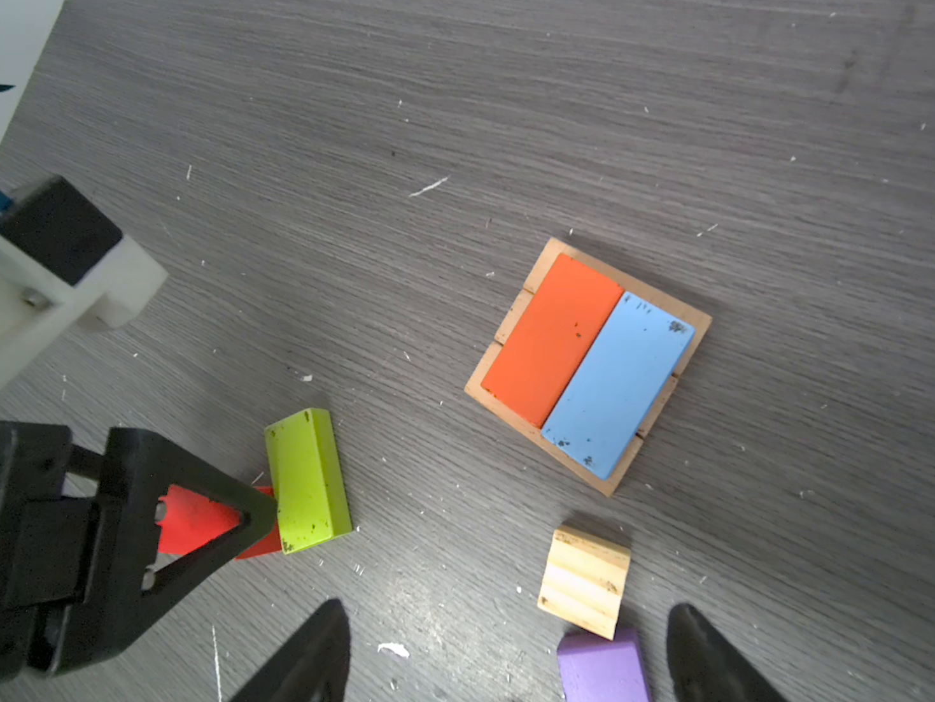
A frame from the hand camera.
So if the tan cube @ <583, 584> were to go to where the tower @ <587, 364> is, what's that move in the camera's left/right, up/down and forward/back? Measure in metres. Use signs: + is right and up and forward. (0.001, 0.077, -0.002)
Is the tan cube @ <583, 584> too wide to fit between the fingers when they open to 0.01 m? Yes.
